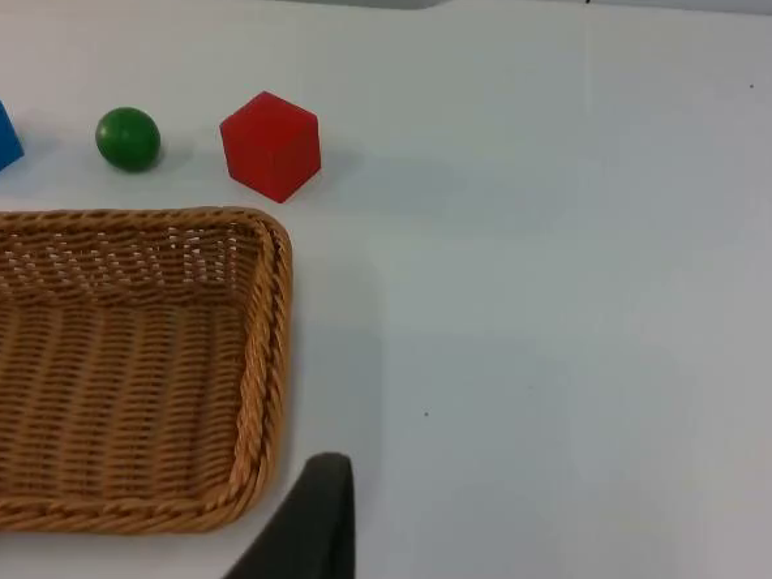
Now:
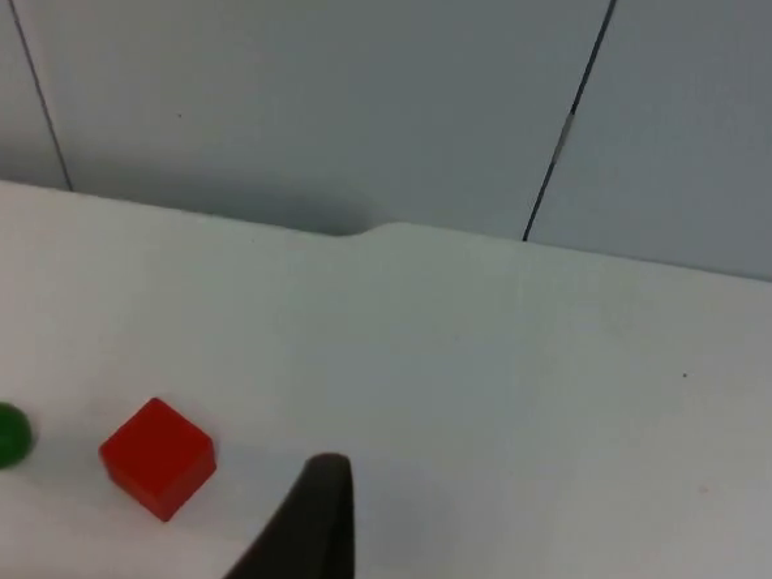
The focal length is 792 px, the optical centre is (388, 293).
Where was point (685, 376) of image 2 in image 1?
[754, 85]
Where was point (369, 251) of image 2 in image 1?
[441, 21]
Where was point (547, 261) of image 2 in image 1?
[610, 17]
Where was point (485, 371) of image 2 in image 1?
[561, 93]
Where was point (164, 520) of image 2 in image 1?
[280, 202]
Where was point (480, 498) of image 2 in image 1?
[566, 176]
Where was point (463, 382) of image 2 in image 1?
[541, 102]
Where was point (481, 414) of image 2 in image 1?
[560, 121]
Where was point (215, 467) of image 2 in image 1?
[319, 167]
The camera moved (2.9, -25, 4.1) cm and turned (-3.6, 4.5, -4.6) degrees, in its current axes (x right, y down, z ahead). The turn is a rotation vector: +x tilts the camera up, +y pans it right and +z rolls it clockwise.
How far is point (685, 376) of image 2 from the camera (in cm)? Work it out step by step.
In image 1: (754, 85)
Lens distortion: small
With the camera's turn undone = (754, 85) rotated by (3.6, -4.5, 4.6) degrees = (704, 66)
Disparity in y = 66 - 376 = -310 px
Pixels from centre = 66 - 293 = -227 px
Depth = (focal length × move down - pixels from centre × move ahead) / disparity = (792 × (-25) - (-227) × 4.1) / (-310) = (-19800 - (-930.7)) / (-310) = -18869.3 / (-310) = 60.9 cm
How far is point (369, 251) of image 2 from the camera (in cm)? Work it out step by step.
In image 1: (441, 21)
Lens distortion: small
With the camera's turn undone = (441, 21) rotated by (3.6, -4.5, 4.6) degrees = (403, -32)
Disparity in y = -32 - 251 = -283 px
Pixels from centre = -32 - 293 = -325 px
Depth = (focal length × move down - pixels from centre × move ahead) / disparity = (792 × (-25) - (-325) × 4.1) / (-283) = (-19800 - (-1332.5)) / (-283) = -18467.5 / (-283) = 65.3 cm
